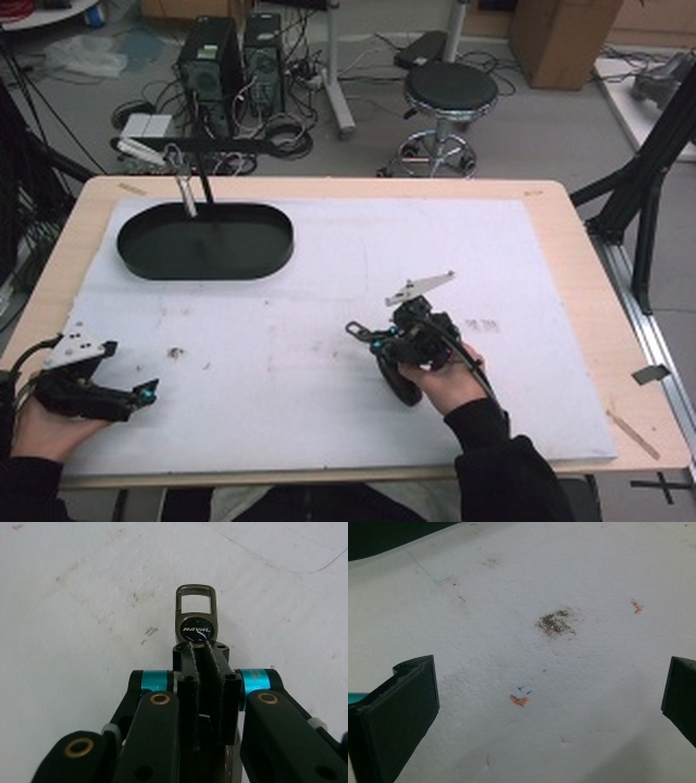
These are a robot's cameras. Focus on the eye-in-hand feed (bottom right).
The spot at 549,703 lies at a distance from the dark stain at 557,623 of about 2.1in.
The camera is separated from the spot at 624,683 by 5.0in.
The dark stain at 557,623 has a depth from the camera of 5.9in.
The camera is separated from the spot at 392,610 by 6.2in.
Taking depth into account, the spot at 605,623 and the spot at 571,572 are 2.0in apart.
From the lens, the spot at 582,628 is about 5.8in away.
Looking through the camera, the spot at 571,572 is about 6.9in away.
The camera is separated from the spot at 642,681 by 5.1in.
